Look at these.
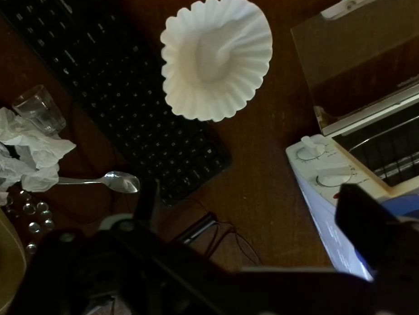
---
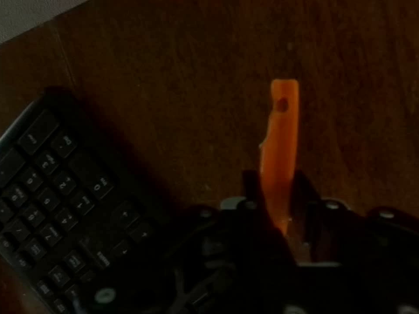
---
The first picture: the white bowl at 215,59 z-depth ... 486 mm
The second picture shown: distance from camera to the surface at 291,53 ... 185 mm
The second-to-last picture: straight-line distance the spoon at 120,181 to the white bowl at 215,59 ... 242 mm
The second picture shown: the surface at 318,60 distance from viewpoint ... 182 mm
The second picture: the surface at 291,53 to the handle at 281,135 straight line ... 60 mm
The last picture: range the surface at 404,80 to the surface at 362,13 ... 43 mm
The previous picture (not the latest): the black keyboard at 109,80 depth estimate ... 461 mm
